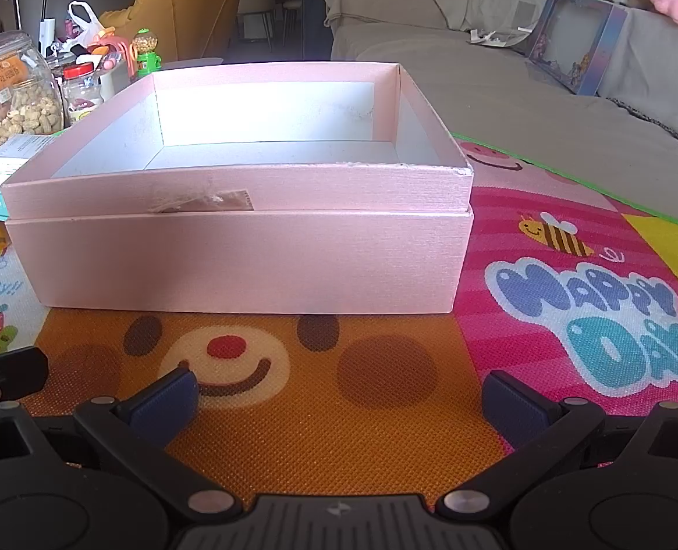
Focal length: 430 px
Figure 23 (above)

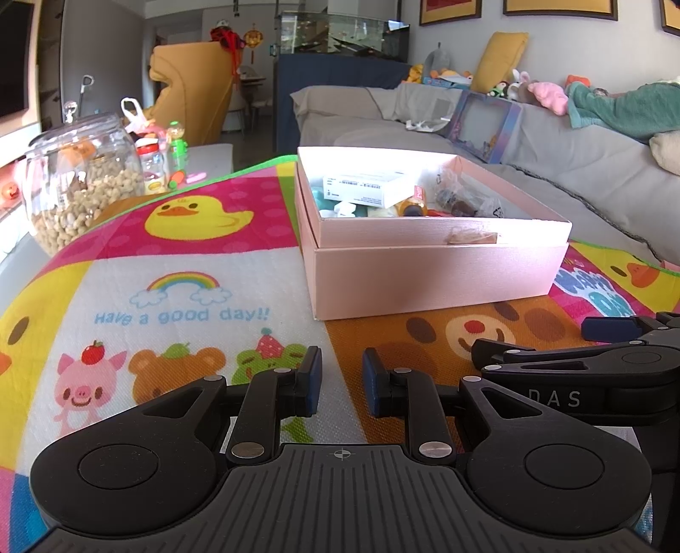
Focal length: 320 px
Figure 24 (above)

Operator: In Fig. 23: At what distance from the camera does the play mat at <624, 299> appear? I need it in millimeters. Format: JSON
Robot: {"value_mm": 207}
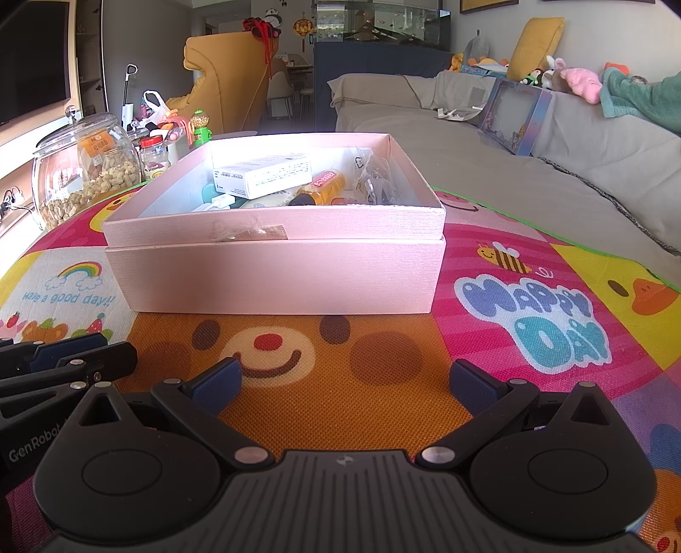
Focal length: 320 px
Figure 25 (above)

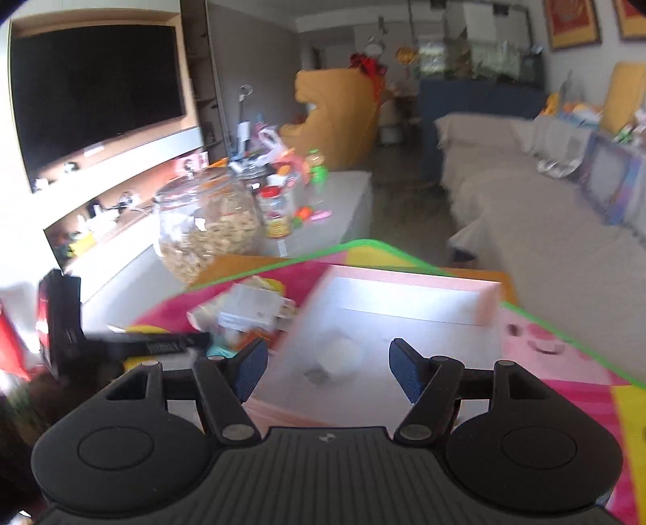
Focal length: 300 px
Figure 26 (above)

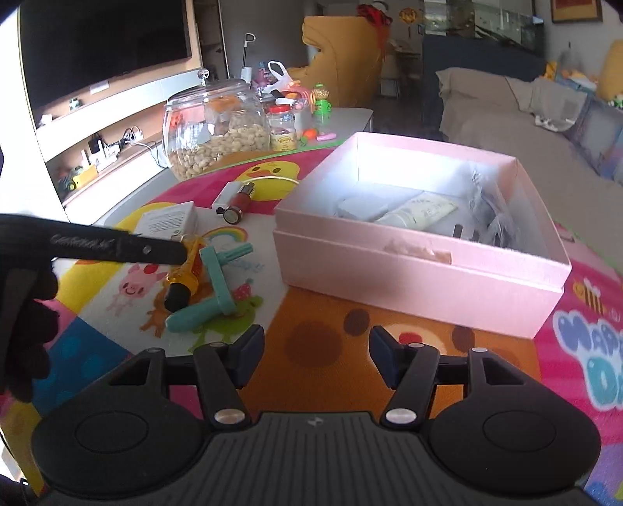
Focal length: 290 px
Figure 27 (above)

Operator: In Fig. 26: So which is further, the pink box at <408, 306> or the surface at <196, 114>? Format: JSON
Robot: {"value": "surface at <196, 114>"}
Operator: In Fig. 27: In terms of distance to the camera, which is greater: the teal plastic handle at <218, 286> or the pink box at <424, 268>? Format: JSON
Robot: {"value": "teal plastic handle"}
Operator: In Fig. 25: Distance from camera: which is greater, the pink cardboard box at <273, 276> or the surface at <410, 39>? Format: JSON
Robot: {"value": "surface at <410, 39>"}
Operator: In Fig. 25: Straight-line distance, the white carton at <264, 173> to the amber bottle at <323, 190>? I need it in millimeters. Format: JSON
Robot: {"value_mm": 63}
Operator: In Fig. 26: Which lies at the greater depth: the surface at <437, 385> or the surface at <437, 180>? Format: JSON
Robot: {"value": "surface at <437, 180>"}
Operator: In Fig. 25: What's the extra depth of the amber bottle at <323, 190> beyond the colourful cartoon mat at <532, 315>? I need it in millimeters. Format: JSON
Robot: {"value_mm": 97}
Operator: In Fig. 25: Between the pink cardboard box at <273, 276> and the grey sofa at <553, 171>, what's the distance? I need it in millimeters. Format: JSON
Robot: {"value_mm": 939}
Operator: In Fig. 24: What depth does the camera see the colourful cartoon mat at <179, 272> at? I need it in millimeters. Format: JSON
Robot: {"value_mm": 234}
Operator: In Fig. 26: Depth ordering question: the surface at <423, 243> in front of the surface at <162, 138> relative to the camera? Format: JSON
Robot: {"value": true}
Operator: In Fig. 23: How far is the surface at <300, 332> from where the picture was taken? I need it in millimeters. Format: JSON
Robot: {"value_mm": 179}
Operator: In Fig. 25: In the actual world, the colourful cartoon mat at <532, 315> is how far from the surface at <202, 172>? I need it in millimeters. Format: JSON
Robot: {"value_mm": 317}
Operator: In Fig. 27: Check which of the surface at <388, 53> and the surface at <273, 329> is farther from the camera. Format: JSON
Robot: {"value": "surface at <388, 53>"}
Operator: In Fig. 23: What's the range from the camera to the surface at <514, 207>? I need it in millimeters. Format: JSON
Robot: {"value_mm": 267}
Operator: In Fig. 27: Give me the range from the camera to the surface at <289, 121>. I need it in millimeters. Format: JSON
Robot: {"value_mm": 788}
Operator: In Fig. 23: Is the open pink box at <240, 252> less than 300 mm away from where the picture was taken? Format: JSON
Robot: {"value": true}
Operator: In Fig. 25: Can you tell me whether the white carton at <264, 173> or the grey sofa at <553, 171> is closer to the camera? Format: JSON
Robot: {"value": "white carton"}
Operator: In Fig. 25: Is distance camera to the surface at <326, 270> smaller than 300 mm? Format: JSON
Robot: {"value": true}
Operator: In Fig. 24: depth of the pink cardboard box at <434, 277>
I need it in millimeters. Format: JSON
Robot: {"value_mm": 197}
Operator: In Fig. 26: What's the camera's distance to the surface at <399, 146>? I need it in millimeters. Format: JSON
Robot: {"value_mm": 3596}
